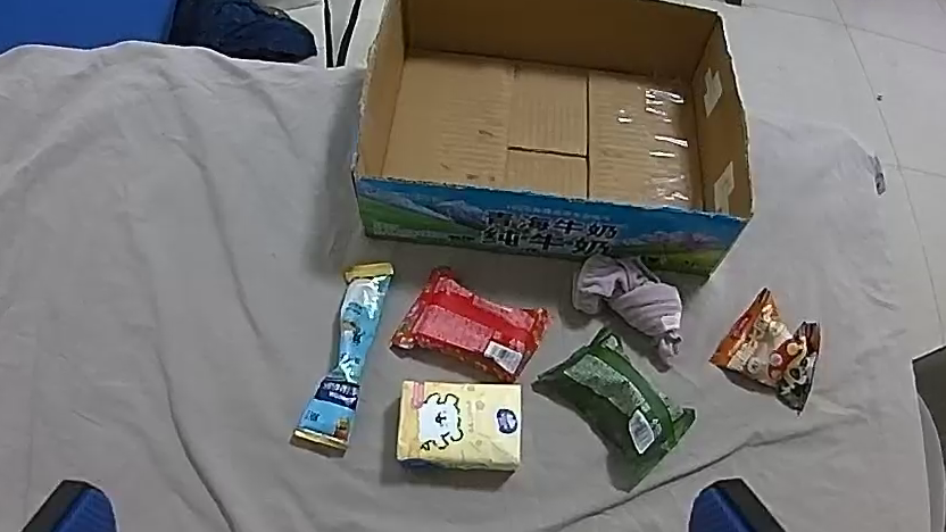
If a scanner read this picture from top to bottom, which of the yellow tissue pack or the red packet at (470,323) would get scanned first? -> the red packet
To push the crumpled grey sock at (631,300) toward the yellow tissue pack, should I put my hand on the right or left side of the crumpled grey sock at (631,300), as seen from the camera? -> right
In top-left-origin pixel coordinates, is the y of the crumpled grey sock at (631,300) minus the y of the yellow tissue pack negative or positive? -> negative
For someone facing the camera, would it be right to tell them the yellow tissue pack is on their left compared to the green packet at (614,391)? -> no
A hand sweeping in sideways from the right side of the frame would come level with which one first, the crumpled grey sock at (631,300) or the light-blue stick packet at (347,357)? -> the crumpled grey sock
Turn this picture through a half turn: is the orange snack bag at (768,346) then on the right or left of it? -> left
